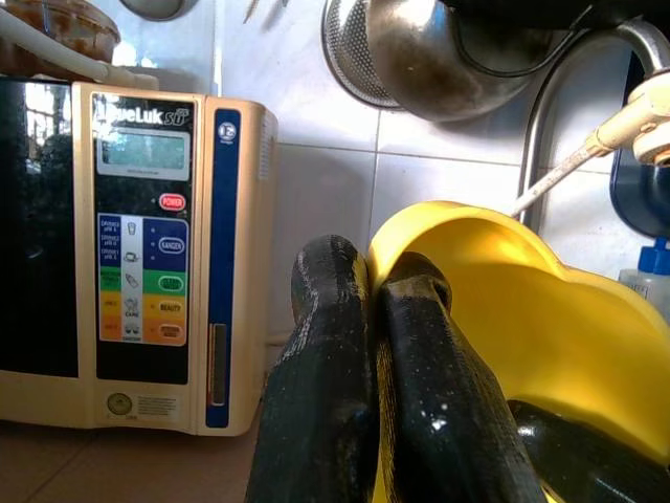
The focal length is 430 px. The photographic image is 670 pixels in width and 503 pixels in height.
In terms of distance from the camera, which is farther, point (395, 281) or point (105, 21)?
point (105, 21)

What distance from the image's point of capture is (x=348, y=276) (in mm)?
79

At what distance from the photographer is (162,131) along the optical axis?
0.31 meters

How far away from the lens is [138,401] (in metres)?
0.34

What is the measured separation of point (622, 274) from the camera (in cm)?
46.2

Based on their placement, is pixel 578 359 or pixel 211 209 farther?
pixel 211 209

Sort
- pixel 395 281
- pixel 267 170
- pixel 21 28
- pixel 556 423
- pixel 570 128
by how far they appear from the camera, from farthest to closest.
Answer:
1. pixel 570 128
2. pixel 267 170
3. pixel 21 28
4. pixel 556 423
5. pixel 395 281

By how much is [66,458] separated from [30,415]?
0.05 meters

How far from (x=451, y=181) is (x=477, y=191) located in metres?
0.03

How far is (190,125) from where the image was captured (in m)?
0.31

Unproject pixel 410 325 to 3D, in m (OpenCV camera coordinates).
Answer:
(0.012, 0.013, 0.069)

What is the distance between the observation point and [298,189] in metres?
0.49

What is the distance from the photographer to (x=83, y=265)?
1.059ft

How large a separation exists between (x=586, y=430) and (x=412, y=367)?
0.330 ft

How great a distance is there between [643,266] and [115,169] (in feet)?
1.70

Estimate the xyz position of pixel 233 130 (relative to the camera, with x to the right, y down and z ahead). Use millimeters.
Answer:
(-78, -88, 316)

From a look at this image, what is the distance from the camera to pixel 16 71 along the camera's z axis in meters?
0.34

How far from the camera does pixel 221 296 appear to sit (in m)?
0.33

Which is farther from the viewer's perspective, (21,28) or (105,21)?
(105,21)

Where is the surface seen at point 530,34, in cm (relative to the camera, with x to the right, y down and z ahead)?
(16.7, -18.6, 36.4)

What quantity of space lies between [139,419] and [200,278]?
0.13 meters

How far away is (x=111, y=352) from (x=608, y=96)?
55.5 cm

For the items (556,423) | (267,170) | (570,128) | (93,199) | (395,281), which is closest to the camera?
(395,281)
